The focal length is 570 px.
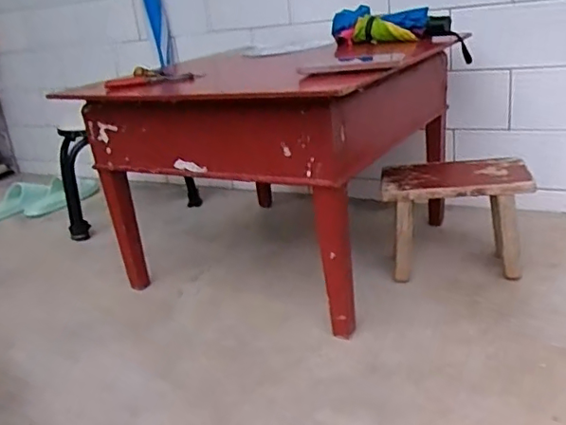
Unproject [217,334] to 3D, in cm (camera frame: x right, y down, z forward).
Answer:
(-12.3, 23.0, 107.9)

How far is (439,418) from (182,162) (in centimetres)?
60.7

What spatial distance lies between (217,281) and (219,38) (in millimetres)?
839

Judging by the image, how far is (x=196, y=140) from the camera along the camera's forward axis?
42.44 inches

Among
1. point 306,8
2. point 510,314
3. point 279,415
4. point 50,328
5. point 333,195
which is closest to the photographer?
point 279,415

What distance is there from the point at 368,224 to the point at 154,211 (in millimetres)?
647

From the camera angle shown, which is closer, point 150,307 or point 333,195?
point 333,195

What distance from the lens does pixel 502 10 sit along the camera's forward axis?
1296 millimetres

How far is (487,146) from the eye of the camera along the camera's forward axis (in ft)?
4.611

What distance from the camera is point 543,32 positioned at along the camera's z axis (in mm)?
1281

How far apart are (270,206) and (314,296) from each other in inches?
24.22

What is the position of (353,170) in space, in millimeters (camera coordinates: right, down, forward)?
(118, -71, 958)

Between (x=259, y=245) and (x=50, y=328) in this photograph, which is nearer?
(x=50, y=328)

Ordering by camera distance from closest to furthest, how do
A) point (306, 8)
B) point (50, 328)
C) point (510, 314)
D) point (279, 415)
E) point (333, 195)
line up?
point (279, 415) < point (333, 195) < point (510, 314) < point (50, 328) < point (306, 8)

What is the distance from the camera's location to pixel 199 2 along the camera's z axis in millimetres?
1757

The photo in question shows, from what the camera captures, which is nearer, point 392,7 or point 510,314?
point 510,314

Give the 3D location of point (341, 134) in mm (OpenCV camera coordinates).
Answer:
(92, -122, 891)

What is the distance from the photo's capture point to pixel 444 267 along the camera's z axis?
3.959ft

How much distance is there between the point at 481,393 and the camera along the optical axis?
0.826 meters

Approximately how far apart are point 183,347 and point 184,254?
68.6 centimetres

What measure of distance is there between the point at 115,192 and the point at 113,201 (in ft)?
0.069

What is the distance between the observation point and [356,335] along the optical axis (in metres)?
1.003

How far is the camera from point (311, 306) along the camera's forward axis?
1102mm
